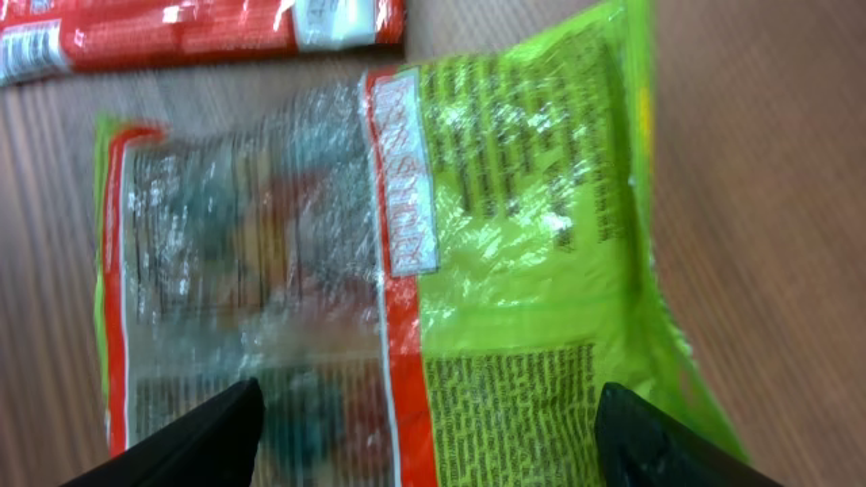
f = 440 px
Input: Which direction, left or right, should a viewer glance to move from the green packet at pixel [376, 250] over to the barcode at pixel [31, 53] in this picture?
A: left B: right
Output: A
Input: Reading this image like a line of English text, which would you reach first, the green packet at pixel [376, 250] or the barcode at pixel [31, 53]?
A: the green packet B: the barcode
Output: B
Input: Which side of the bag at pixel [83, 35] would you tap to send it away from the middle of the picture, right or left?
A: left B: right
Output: B
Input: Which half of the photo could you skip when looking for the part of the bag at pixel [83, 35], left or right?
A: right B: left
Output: A
